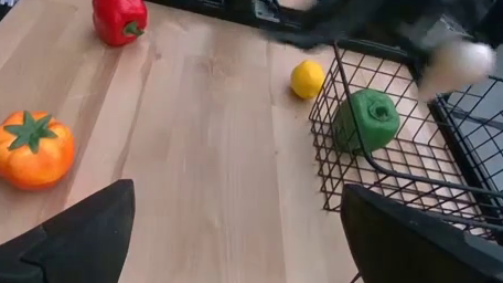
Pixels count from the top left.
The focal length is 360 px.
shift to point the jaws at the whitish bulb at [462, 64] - right 18.3 centimeters, up 1.2 centimeters
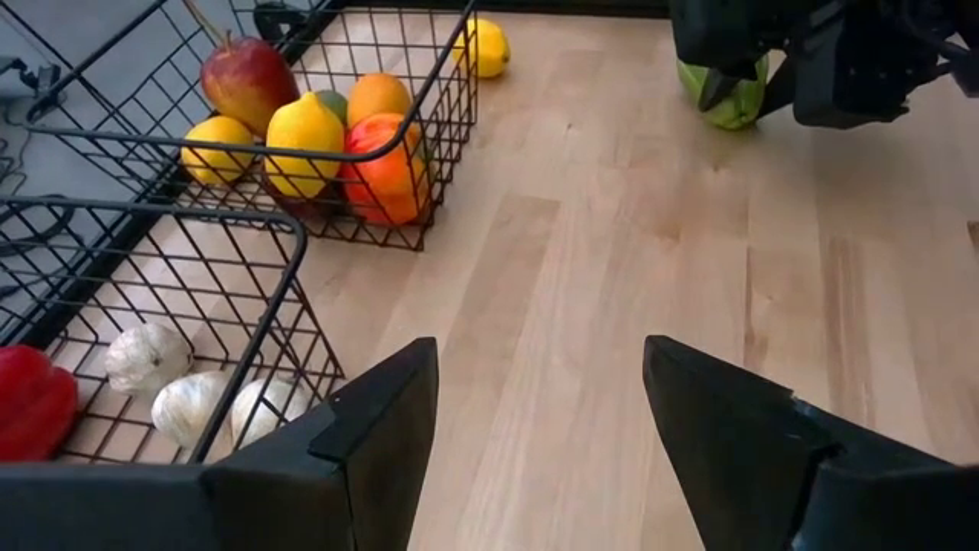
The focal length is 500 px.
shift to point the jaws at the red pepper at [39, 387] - left 28.9 centimeters, down 10.9 centimeters
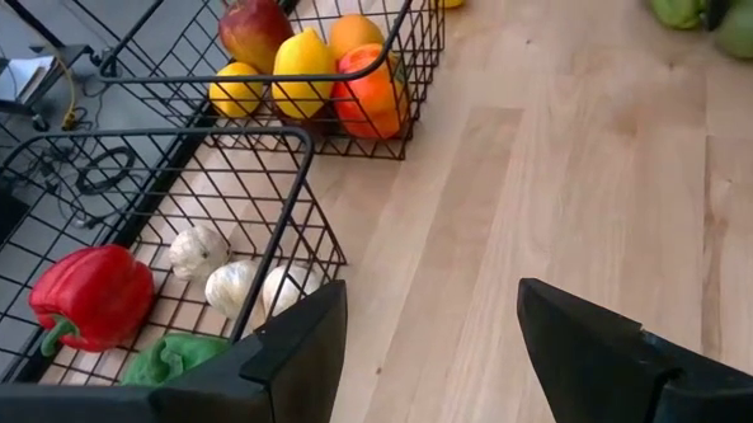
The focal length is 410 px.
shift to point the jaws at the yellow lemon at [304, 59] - left 8.3 centimeters, up 7.4 centimeters
